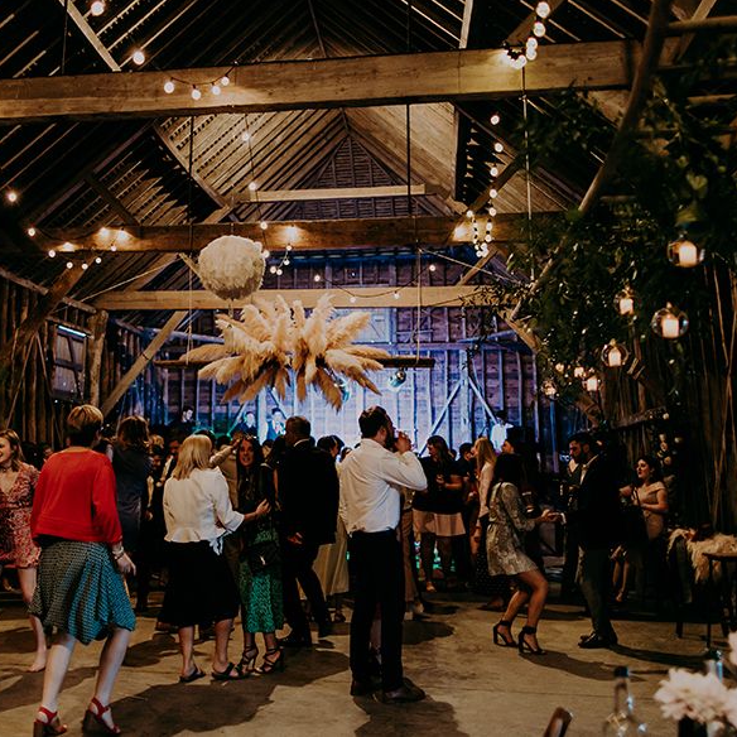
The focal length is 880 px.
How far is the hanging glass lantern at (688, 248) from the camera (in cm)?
392.4
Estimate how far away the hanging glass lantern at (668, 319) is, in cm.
425.4
